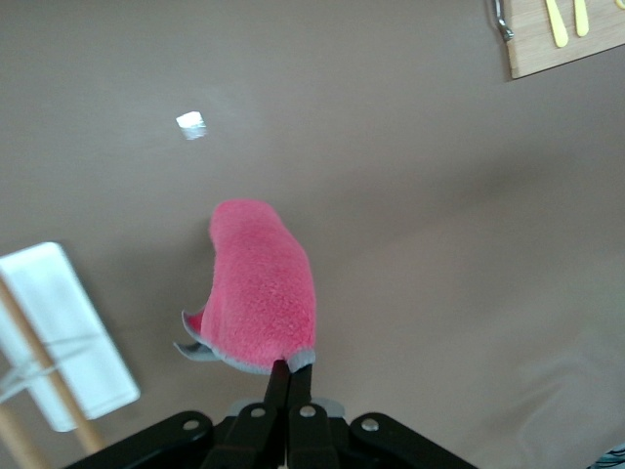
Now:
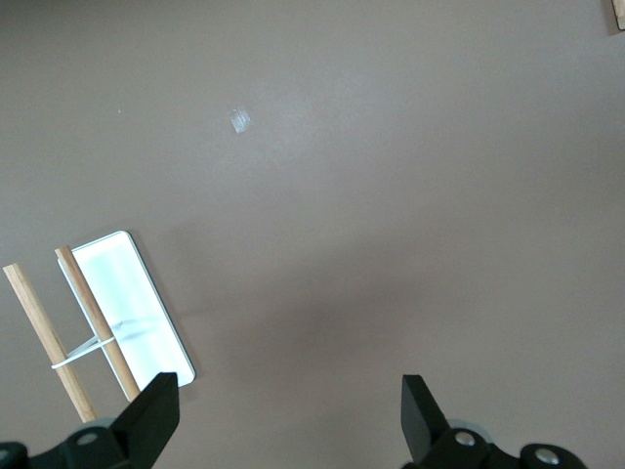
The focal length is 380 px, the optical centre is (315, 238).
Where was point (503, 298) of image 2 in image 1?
[423, 291]
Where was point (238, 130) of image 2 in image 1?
[189, 135]
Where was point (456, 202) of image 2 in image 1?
[389, 210]
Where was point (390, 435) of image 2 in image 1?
hidden
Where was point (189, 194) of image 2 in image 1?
[133, 201]
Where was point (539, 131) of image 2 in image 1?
[453, 151]
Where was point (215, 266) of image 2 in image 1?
[162, 275]
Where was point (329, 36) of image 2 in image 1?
[282, 50]
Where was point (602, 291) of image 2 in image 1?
[492, 281]
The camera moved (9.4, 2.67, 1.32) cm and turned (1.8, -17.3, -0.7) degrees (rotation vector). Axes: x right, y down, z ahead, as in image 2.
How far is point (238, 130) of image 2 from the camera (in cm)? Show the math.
Same point in image 1: (189, 135)
Lens distortion: small
With the camera's turn undone = (189, 135) rotated by (-1.8, 17.3, 0.7) degrees = (310, 152)
Disparity in x = 310 - 238 = 72 px
Pixels from centre = 310 - 315 = -5 px
Depth = (focal length * move right - pixels from centre * move ahead) / disparity = (380 * 9.4 - (-5) * 1.32) / 72 = (3572 - (-6.6)) / 72 = 3578.6 / 72 = 49.7 cm
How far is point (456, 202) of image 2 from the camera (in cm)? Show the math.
Same point in image 1: (389, 210)
Lens distortion: small
With the camera's turn undone = (389, 210) rotated by (-1.8, 17.3, 0.7) degrees = (520, 221)
Disparity in x = 520 - 456 = 64 px
Pixels from centre = 520 - 315 = 205 px
Depth = (focal length * move right - pixels from centre * move ahead) / disparity = (380 * 9.4 - 205 * 1.32) / 64 = (3572 - 270.6) / 64 = 3301.4 / 64 = 51.6 cm
